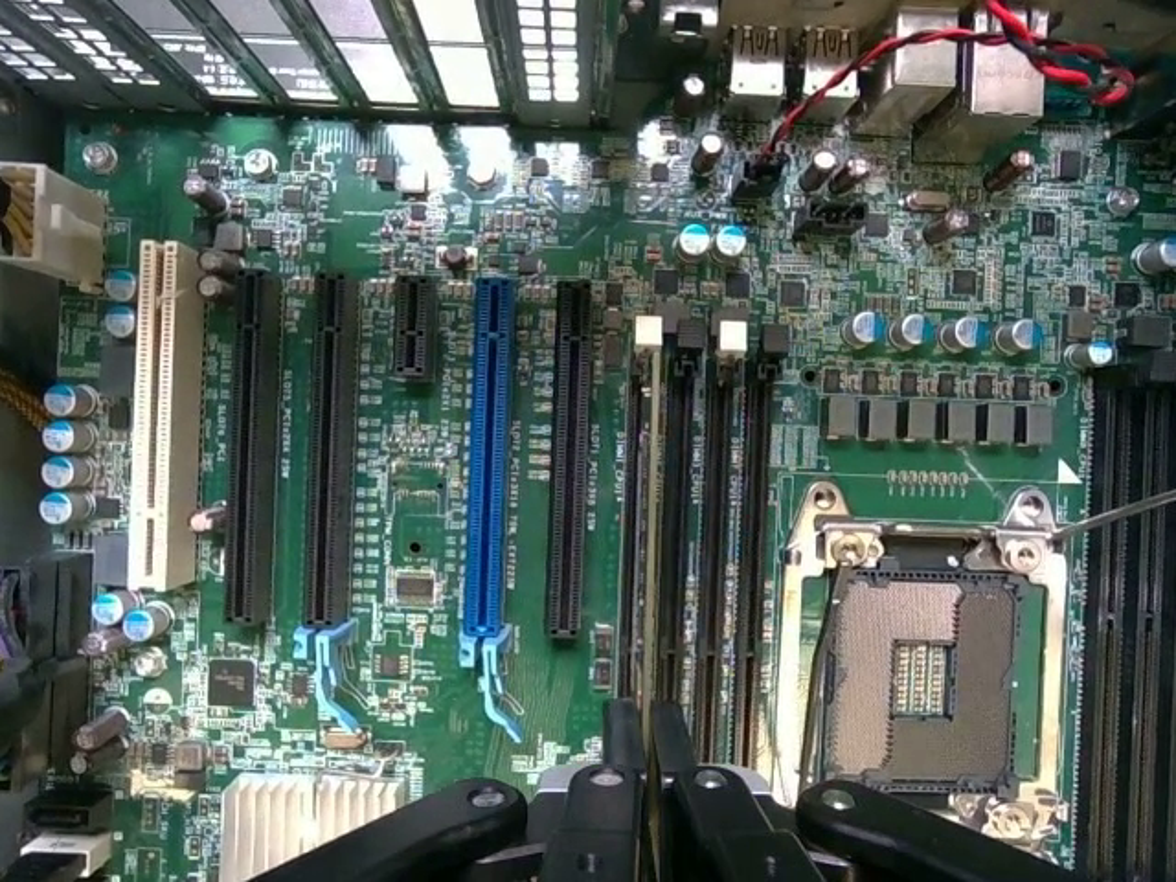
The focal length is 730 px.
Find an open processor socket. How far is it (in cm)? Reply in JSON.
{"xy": [914, 671], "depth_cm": 19.1}
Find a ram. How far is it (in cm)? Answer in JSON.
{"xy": [647, 517], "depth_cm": 19.0}
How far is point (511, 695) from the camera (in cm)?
19.1
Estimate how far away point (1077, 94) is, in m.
0.19
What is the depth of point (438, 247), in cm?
19.1
